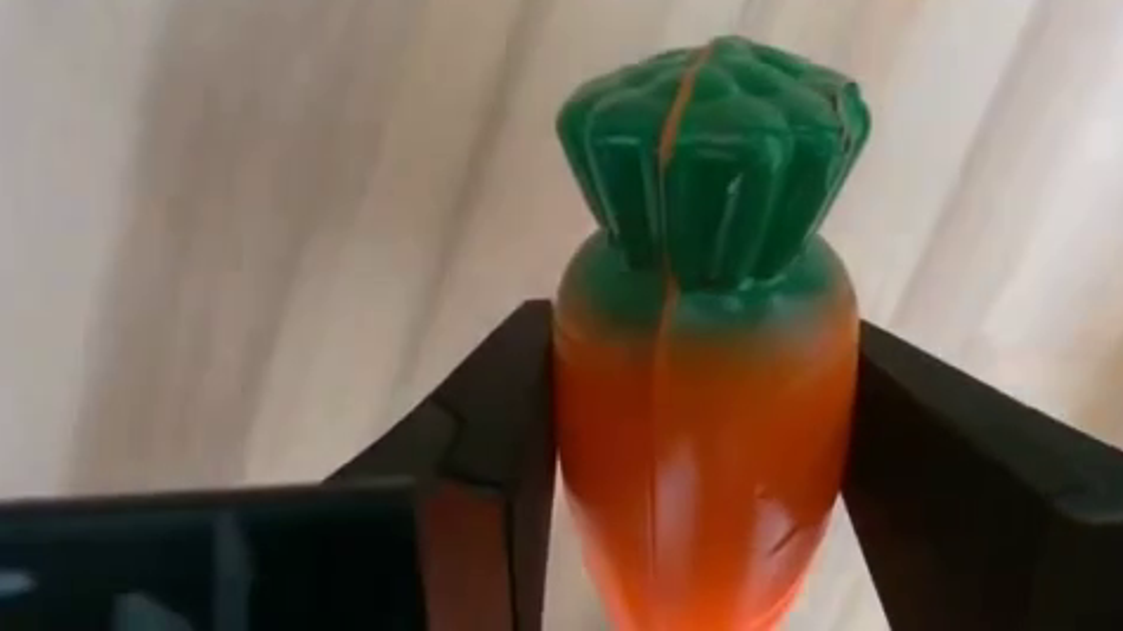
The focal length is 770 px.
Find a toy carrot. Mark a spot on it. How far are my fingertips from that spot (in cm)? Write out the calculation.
Where the fingertips would meet: at (687, 342), depth ~ 10.9 cm
Toy carrot: at (717, 133), depth ~ 7.5 cm
Ahead = object depth - fingertip depth = 7.5 - 10.9 = -3.4 cm
Right of the fingertips ~ 0.0 cm
Down from the fingertips ~ -2.6 cm
Straight-line distance = sqrt(ahead**2 + right**2 + down**2) = sqrt((-3.4)**2 + 0.0**2 + (-2.6)**2) = 4.3 cm
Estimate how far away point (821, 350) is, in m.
0.083
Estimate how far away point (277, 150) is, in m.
0.123
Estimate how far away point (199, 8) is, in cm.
11.3
